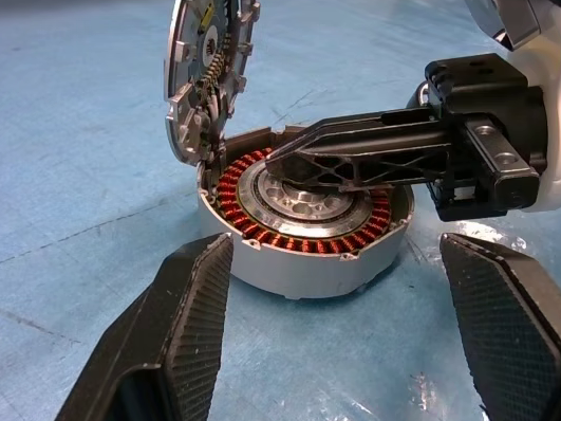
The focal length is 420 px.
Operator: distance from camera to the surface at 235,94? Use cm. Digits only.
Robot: 19.8
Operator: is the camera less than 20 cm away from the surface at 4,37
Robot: No.
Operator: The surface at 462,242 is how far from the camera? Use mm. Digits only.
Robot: 100
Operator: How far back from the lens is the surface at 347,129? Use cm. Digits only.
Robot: 16.5
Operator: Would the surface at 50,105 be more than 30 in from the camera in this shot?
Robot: No.
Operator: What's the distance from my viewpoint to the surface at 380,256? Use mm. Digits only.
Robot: 163
